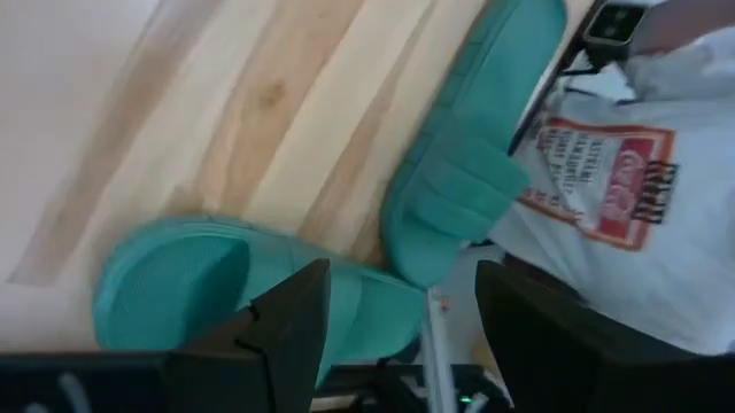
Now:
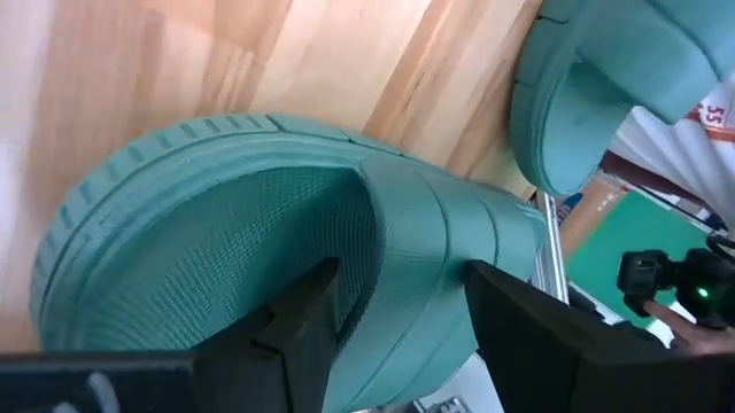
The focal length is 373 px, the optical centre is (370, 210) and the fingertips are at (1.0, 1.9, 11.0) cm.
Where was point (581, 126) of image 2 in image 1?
[431, 244]
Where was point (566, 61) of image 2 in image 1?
[400, 211]
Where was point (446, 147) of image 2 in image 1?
[347, 244]
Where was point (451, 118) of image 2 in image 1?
[347, 231]
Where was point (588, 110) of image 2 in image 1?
[432, 236]
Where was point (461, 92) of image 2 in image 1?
[349, 221]
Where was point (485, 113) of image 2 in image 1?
[369, 231]
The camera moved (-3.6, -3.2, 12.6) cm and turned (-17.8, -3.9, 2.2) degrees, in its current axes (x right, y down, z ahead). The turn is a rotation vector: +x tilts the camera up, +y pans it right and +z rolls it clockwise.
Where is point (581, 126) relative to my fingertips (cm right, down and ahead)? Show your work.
Same point in image 1: (431, 244)
Lens distortion: small
Without the rotation = (431, 244) rotated by (17.8, 3.9, -2.2) degrees = (458, 123)
Parallax in x = 458 - 581 = -123 px
Pixels from centre = 458 - 370 = 88 px
Depth = (focal length * move right - pixels from centre * move ahead) / parallax = (373 * (-3.6) - 88 * 12.6) / (-123) = (-1342.8 - 1108.8) / (-123) = -2451.6 / (-123) = 19.9 cm
Right of the camera = (x - centre x) * depth / focal length = (581 - 370) * 19.9 / 373 = 11.3 cm
Down from the camera = (y - centre y) * depth / focal length = (126 - 210) * 19.9 / 373 = -4.5 cm
From the fingertips = (right, down, depth) - fingertips = (11.3, -4.5, 19.9) - (1.0, 1.9, 11.0) = (10.3, -6.4, 8.9) cm
Would the fingertips close on that exact spot? no
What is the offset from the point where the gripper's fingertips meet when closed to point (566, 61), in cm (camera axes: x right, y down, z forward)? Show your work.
Same point in image 1: (400, 211)
Lens distortion: small
Without the rotation = (400, 211) rotated by (17.8, 3.9, -2.2) degrees = (426, 89)
Parallax in x = 426 - 566 = -140 px
Pixels from centre = 426 - 370 = 56 px
Depth = (focal length * move right - pixels from centre * move ahead) / parallax = (373 * (-3.6) - 56 * 12.6) / (-140) = (-1342.8 - 705.6) / (-140) = -2048.4 / (-140) = 14.6 cm
Right of the camera = (x - centre x) * depth / focal length = (566 - 370) * 14.6 / 373 = 7.7 cm
Down from the camera = (y - centre y) * depth / focal length = (61 - 210) * 14.6 / 373 = -5.8 cm
From the fingertips = (right, down, depth) - fingertips = (7.7, -5.8, 14.6) - (1.0, 1.9, 11.0) = (6.7, -7.7, 3.6) cm
Would the fingertips close on that exact spot? no
